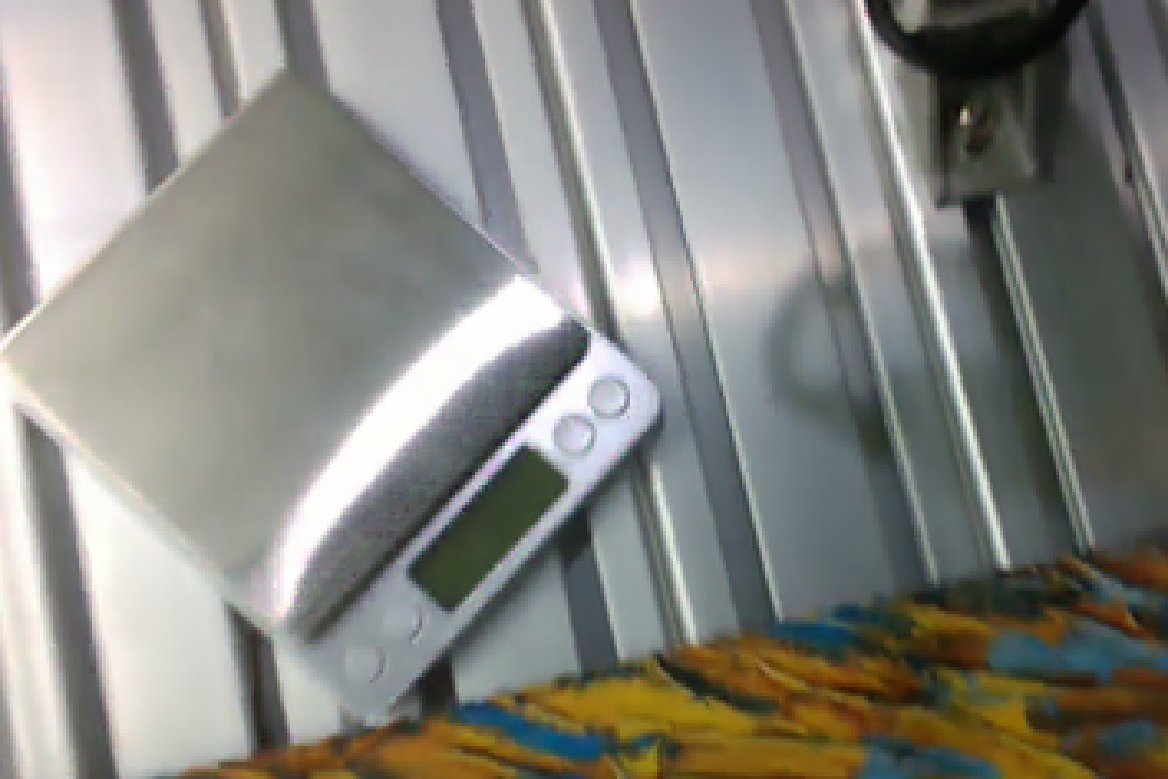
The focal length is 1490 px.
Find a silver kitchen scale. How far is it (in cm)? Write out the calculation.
Pixel: (301, 361)
Opposite edges: (142, 210), (519, 566)
Size in the image = √((519 − 142)² + (566 − 210)²) = 519 px
Actual size ≈ 12.1 cm
Distance = focal length × actual size / size in the image = 1490 × 12.1 / 519 = 34.7 cm
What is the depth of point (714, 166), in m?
0.38
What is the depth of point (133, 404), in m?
0.34
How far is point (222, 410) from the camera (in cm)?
34.3
